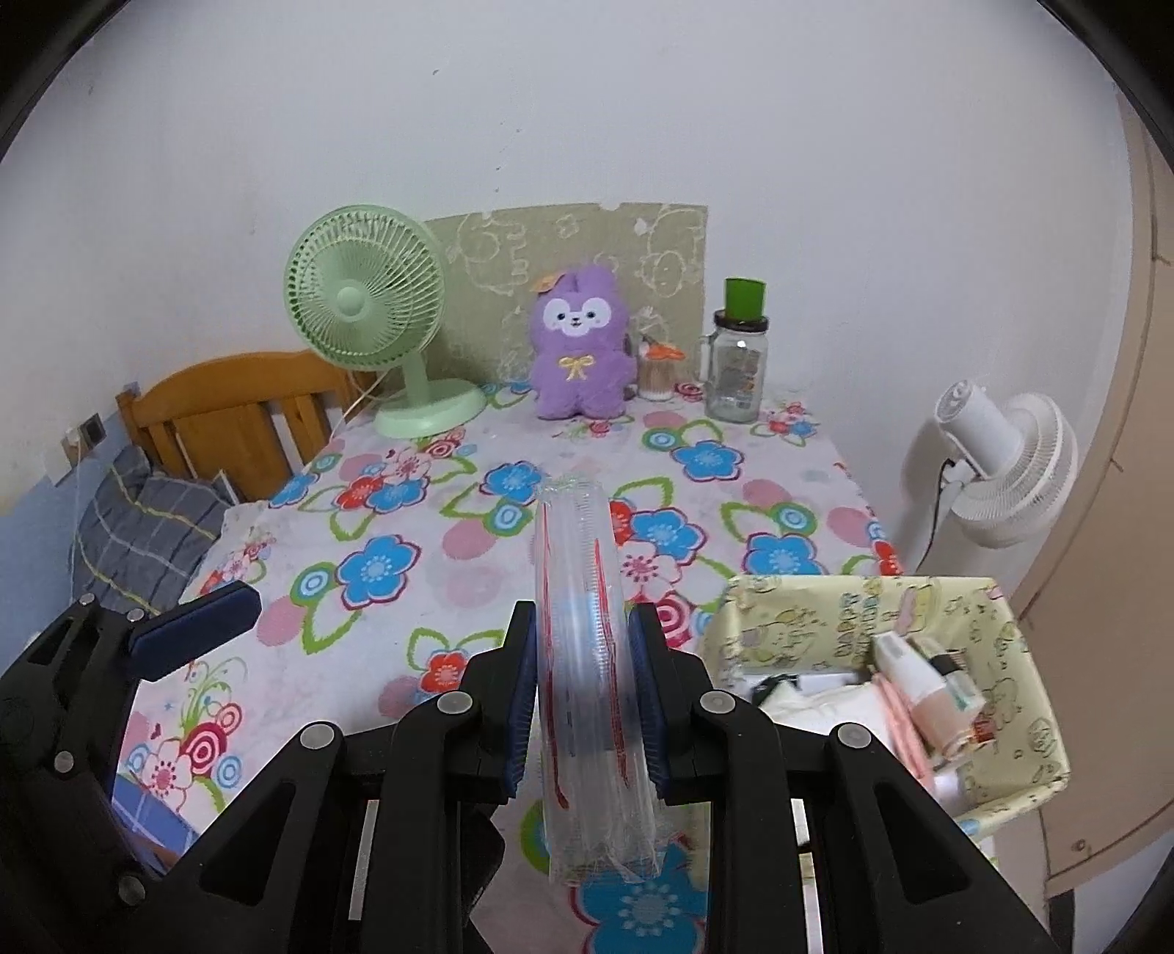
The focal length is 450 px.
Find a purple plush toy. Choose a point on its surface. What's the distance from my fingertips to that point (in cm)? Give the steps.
Where the fingertips would meet: at (587, 628), depth ≈ 12.9 cm
Purple plush toy: at (580, 372), depth ≈ 56.0 cm
Forward = object depth - fingertip depth = 56.0 - 12.9 = 43.1 cm
Right of the fingertips ≈ -0.4 cm
Down from the fingertips ≈ -20.3 cm
Total distance = sqrt(forward^2 + right^2 + down^2) = sqrt(43.1^2 + (-0.4)^2 + (-20.3)^2) = 47.6 cm
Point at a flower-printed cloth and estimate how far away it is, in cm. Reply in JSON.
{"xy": [385, 558], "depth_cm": 39.4}
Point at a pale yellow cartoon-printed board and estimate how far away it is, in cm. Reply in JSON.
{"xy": [654, 246], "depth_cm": 57.1}
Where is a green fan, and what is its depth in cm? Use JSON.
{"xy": [365, 279], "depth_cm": 41.4}
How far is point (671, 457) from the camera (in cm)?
50.8
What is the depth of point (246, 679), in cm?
27.8
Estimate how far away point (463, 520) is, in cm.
43.2
